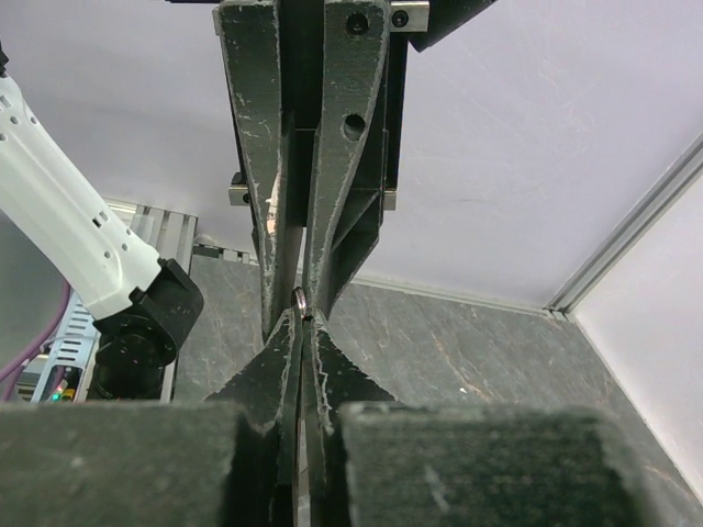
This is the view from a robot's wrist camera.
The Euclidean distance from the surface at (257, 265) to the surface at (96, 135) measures 0.282 m.
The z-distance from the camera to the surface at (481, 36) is 0.614 m.
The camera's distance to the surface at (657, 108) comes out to 0.725 m.
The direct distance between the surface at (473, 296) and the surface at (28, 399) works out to 0.709 m.
